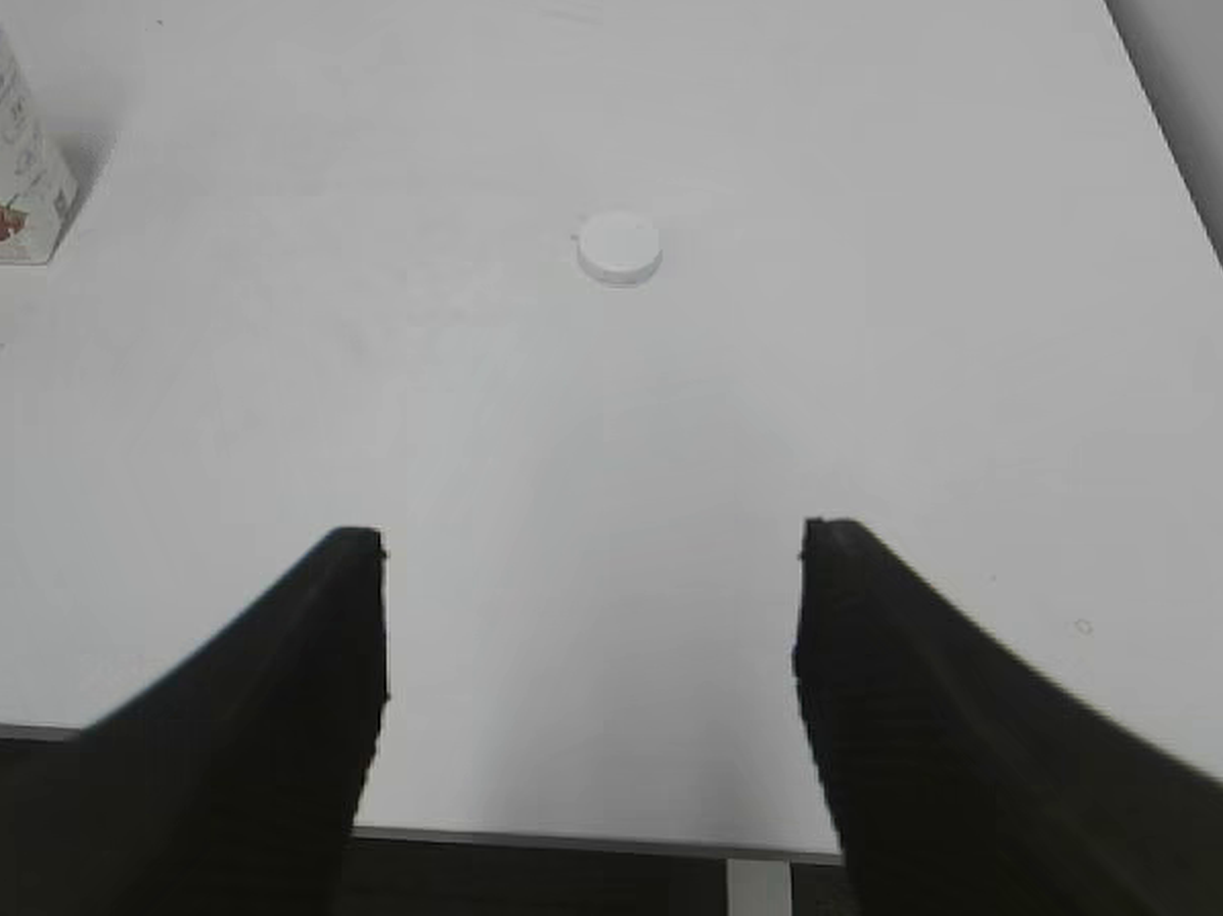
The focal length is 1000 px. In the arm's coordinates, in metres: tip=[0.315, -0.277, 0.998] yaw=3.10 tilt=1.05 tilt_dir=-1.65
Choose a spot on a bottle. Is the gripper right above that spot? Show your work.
Bottle: pixel (11, 178)
Spot straight below the gripper: (537, 909)
Offset right in the picture ≈ -0.222 m
Offset up in the picture ≈ 0.264 m
Picture right, in the arm's axes = (cos(yaw), sin(yaw)) = (cos(3.10), sin(3.10)) = (-0.999, 0.042)
Picture up, in the arm's axes = (-sin(yaw), cos(yaw)) = (-0.042, -0.999)
Move = offset right · picture right + offset up · picture up = -0.222 · (-0.999, 0.042) + 0.264 · (-0.042, -0.999) = (0.211, -0.273) m
New position = tip + move = (0.315, -0.277) + (0.211, -0.273) = (0.526, -0.550) m
Distance to move = √(0.211² + (-0.273)²) = 0.345 m
Lined up (within 0.02 m)? 0.345 ≥ 0.02, so no
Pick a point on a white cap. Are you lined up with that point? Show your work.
White cap: pixel (618, 242)
Spot straight below the gripper: (537, 909)
Offset right in the picture ≈ 0.030 m
Offset up in the picture ≈ 0.281 m
Picture right, in the arm's axes = (cos(yaw), sin(yaw)) = (cos(3.10), sin(3.10)) = (-0.999, 0.042)
Picture up, in the arm's axes = (-sin(yaw), cos(yaw)) = (-0.042, -0.999)
Move = offset right · picture right + offset up · picture up = 0.030 · (-0.999, 0.042) + 0.281 · (-0.042, -0.999) = (-0.042, -0.279) m
New position = tip + move = (0.315, -0.277) + (-0.042, -0.279) = (0.273, -0.556) m
Distance to move = √((-0.042)² + (-0.279)²) = 0.282 m
Lined up (within 0.02 m)? 0.282 ≥ 0.02, so no
